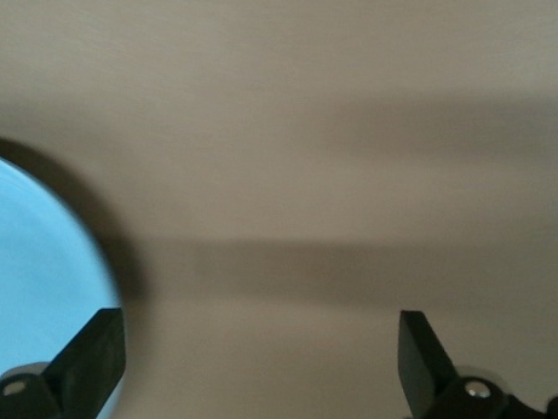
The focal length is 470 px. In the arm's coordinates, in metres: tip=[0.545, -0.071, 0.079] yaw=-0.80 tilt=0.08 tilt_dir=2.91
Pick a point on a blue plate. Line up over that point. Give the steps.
Blue plate: pixel (5, 275)
Spot straight below the gripper: (281, 256)
Offset right in the image ≈ -0.153 m
Offset up in the image ≈ -0.010 m
Image right, in the arm's axes = (cos(yaw), sin(yaw)) = (cos(-0.80), sin(-0.80)) = (0.697, -0.717)
Image up, in the arm's axes = (-sin(yaw), cos(yaw)) = (0.717, 0.697)
Move = offset right × image right + offset up × image up = -0.153 × (0.697, -0.717) + (-0.010) × (0.717, 0.697) = (-0.114, 0.103) m
Goal = tip + move = (0.545, -0.071) + (-0.114, 0.103) = (0.431, 0.032) m
Length of the move = √((-0.114)² + 0.103²) = 0.154 m
Already lined up (within 0.02 m)? 0.154 ≥ 0.02, so no
